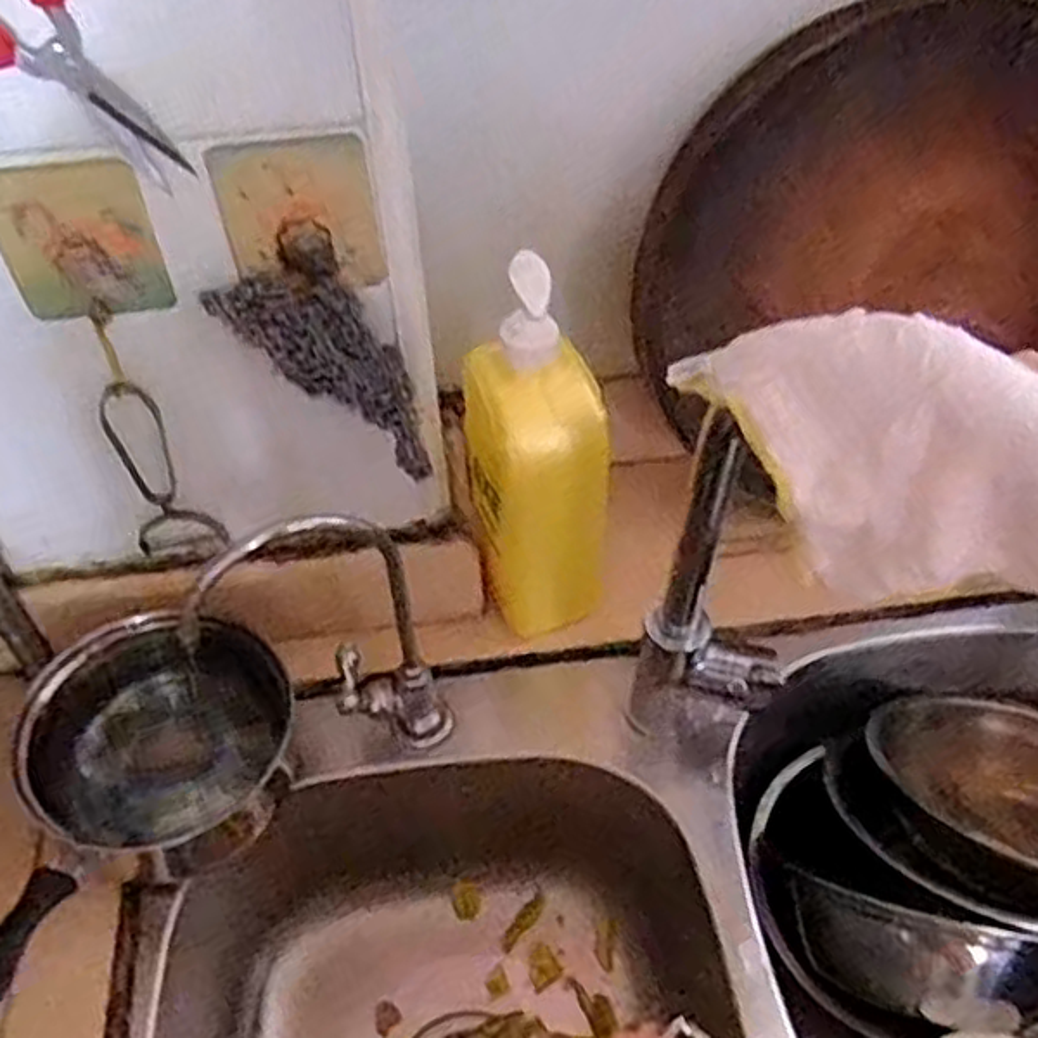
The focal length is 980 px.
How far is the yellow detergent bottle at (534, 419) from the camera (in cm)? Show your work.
Opposite edges: (520, 249), (554, 633)
Actual size ≈ 25.0 cm
Size in the image = √((554 - 520)² + (633 - 249)²) = 386 px
Depth = focal length · actual size / size in the image = 980 · 25.0 / 386 = 63.5 cm
